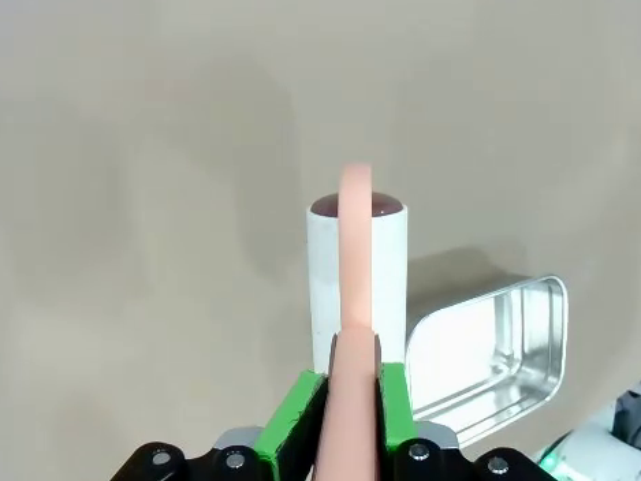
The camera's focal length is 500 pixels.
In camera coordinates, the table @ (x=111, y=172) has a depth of 297 mm.
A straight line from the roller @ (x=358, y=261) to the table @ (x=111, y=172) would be 198 mm long.
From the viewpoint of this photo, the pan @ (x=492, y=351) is 457 mm away.
